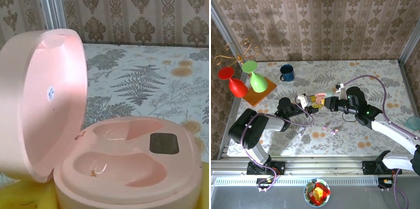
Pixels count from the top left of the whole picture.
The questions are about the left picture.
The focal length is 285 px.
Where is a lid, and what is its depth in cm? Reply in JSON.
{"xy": [37, 108], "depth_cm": 7.9}
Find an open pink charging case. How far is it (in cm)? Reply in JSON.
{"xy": [127, 173], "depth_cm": 7.0}
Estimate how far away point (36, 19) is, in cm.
76.8
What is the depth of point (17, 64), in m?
0.061
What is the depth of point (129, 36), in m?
0.772
